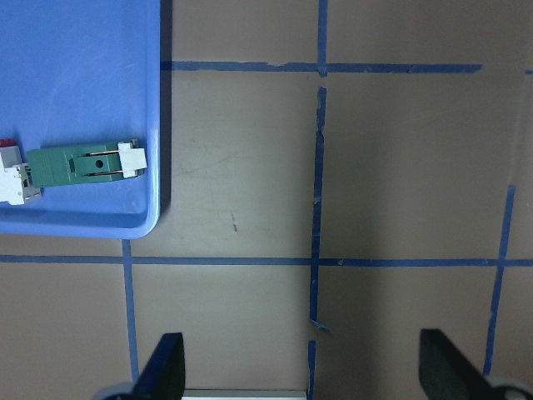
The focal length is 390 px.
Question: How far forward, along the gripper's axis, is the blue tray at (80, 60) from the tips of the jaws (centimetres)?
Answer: 30.3 centimetres

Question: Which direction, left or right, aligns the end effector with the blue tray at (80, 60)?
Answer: left

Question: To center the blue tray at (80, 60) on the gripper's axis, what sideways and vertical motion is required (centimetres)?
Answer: left 23.1 centimetres, up 18.6 centimetres

